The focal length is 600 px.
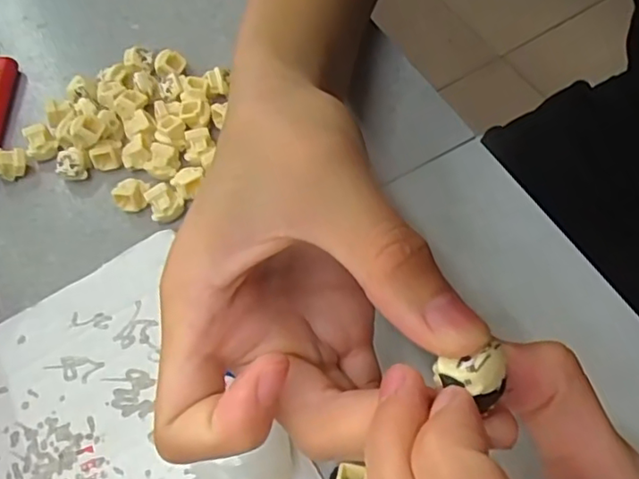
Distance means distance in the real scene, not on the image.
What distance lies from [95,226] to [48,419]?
0.085m

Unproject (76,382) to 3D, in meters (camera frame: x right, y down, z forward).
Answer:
(-0.095, 0.056, 0.234)

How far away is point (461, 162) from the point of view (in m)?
0.273

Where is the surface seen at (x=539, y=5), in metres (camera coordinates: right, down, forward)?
(0.458, -0.488, 1.256)

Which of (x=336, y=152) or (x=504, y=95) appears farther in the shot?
(x=504, y=95)

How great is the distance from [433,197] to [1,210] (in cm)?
19.8

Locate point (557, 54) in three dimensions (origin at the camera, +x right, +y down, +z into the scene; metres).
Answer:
(0.515, -0.403, 1.311)

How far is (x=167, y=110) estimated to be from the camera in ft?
0.919

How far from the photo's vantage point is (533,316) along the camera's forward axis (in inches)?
9.31

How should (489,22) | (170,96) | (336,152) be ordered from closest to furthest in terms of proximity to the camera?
(336,152) → (170,96) → (489,22)

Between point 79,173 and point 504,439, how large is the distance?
0.715ft

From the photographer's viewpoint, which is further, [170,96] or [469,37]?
[469,37]

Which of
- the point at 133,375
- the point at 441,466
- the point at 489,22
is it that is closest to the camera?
the point at 441,466

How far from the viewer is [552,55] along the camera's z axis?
131.2 centimetres

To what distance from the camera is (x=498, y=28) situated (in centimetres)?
125.4

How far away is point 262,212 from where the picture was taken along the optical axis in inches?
6.28

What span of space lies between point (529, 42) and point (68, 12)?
3.810 feet

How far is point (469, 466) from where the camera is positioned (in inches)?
4.20

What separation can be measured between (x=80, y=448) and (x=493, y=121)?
125.6 centimetres

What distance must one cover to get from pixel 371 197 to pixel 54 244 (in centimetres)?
17.7

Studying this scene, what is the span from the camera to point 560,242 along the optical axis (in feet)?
0.829

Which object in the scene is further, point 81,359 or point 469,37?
point 469,37

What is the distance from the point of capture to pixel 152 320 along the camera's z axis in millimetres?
243
